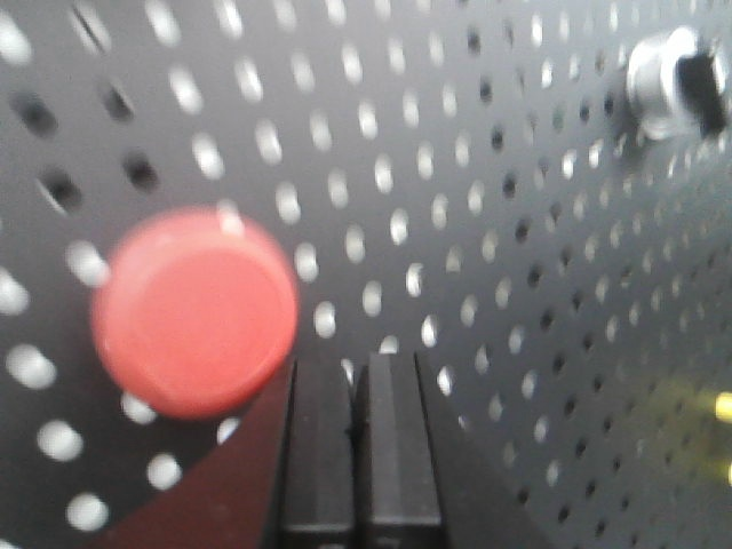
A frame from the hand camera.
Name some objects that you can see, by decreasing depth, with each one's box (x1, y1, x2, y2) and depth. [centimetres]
1. silver metal knob: [626, 26, 729, 140]; 21.2 cm
2. black perforated metal panel: [0, 0, 732, 549]; 18.1 cm
3. red round cap: [92, 208, 297, 419]; 11.5 cm

